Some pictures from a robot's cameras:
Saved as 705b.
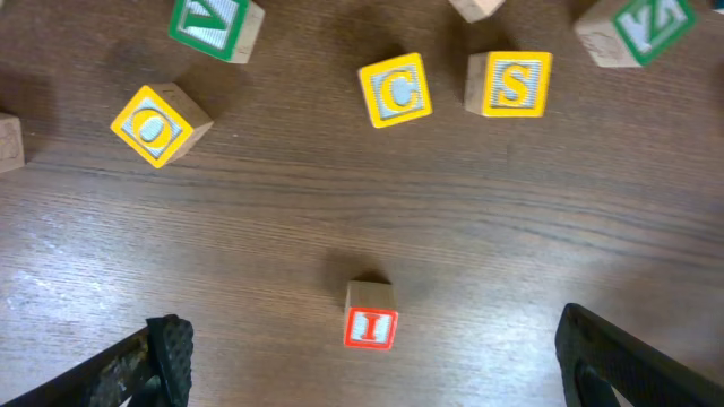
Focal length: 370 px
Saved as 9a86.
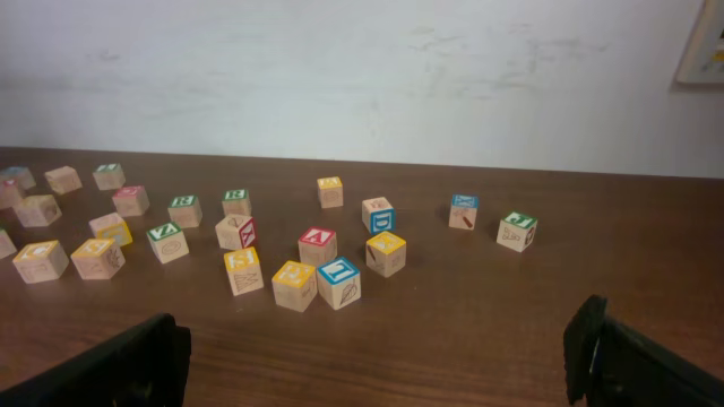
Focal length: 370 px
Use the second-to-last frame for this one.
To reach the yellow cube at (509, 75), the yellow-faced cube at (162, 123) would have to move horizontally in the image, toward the right.
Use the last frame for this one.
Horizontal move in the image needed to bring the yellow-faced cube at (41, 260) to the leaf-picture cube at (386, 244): right.
